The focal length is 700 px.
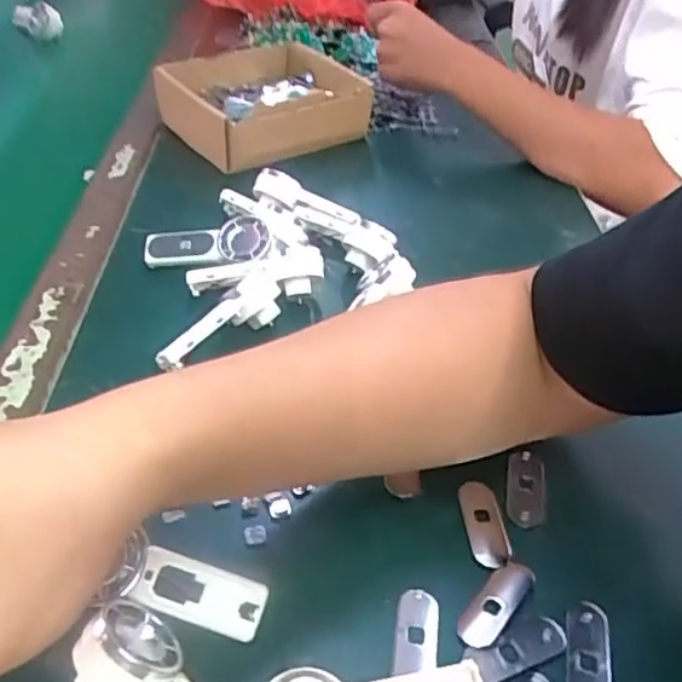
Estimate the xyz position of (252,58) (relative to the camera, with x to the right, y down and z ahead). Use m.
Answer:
(-0.088, -0.280, 0.692)

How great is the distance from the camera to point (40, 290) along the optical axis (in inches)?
19.39

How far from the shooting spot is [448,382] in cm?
31.9

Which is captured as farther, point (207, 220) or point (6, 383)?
point (207, 220)

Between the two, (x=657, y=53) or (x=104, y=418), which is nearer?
(x=104, y=418)

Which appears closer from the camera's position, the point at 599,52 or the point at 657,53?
the point at 657,53

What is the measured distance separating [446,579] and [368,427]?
0.091 m

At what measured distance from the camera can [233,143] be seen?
0.612 m

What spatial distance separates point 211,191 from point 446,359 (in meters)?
0.332

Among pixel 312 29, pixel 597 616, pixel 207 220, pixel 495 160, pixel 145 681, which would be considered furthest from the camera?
pixel 312 29

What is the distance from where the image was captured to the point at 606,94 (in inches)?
29.27

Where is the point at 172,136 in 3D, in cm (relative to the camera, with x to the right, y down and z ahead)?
(-15.8, -19.2, 65.5)

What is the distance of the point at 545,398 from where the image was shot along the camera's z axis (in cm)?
34.9

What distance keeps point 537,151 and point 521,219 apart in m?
0.060

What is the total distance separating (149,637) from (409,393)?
15.1cm

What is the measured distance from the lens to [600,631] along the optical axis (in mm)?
320

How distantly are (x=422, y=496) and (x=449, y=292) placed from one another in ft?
0.364

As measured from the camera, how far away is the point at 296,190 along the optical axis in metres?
0.546

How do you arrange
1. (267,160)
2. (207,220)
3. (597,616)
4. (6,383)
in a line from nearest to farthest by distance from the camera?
1. (597,616)
2. (6,383)
3. (207,220)
4. (267,160)

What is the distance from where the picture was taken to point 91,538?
209mm

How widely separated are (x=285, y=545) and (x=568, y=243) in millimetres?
389

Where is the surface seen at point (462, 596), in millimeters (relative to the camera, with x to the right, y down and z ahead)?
(58, 122, 333)

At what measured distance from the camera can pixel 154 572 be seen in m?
0.305
